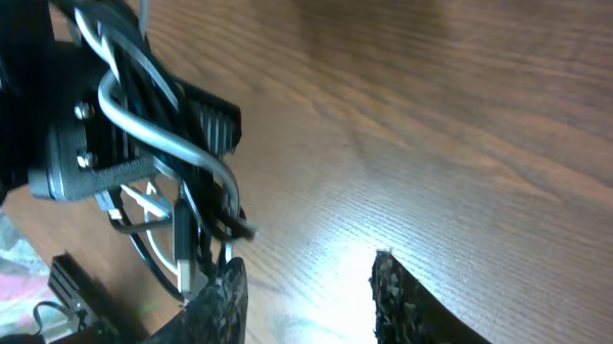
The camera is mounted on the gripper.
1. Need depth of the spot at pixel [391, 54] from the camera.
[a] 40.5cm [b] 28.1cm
b
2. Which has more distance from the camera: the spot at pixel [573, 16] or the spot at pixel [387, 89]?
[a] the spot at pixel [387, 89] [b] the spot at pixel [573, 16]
a
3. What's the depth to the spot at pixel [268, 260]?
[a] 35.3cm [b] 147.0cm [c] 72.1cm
a
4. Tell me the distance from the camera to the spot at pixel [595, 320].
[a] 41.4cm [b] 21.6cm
b
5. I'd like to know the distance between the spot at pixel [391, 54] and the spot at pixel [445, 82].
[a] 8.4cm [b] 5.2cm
b
